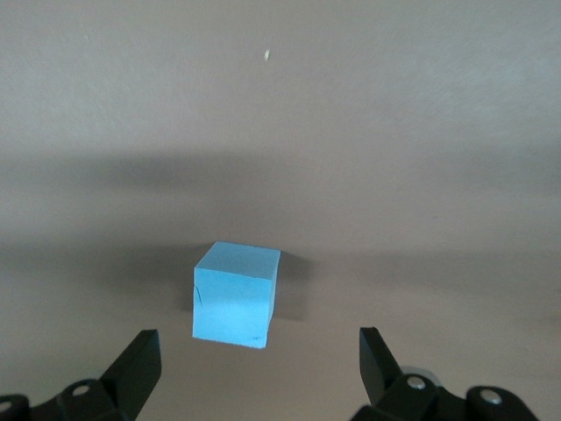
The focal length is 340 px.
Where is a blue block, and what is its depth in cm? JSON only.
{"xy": [234, 274], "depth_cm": 24.0}
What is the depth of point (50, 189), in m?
0.310
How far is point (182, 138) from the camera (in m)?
0.286
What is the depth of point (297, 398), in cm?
34.4
